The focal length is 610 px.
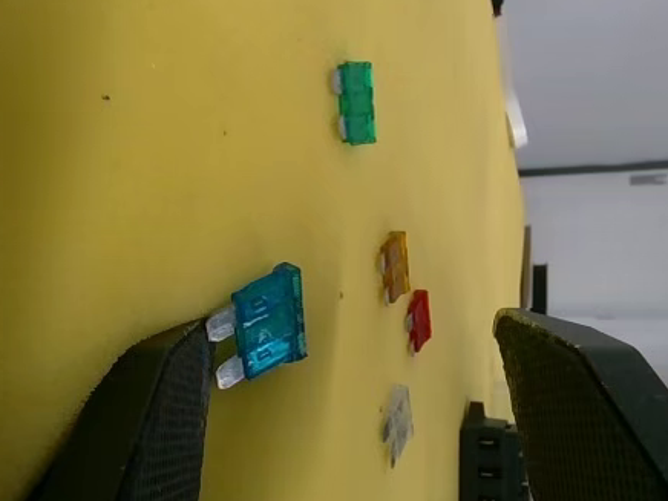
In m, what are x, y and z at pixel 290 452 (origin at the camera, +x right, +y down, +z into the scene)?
(-0.009, 0.040, 0.116)

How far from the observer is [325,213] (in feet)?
0.455

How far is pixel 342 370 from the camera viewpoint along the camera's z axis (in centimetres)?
14.5

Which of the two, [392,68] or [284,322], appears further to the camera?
[392,68]

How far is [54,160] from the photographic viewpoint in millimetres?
67

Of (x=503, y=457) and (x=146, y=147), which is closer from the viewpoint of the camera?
(x=146, y=147)

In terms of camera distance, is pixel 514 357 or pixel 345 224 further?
pixel 345 224

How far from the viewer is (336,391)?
140mm

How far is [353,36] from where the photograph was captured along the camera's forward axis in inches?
6.27

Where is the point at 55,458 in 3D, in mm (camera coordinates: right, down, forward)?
(-30, 23, 62)

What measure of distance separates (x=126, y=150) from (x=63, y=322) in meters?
0.024

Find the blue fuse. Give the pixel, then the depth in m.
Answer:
(268,319), 0.098 m

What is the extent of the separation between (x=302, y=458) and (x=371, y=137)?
0.079 meters

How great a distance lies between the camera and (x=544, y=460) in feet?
0.268

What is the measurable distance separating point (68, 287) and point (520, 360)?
0.065 m

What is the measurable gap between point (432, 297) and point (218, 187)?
161mm

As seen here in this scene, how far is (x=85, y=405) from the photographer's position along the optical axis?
2.61 inches

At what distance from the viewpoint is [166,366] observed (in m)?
0.068
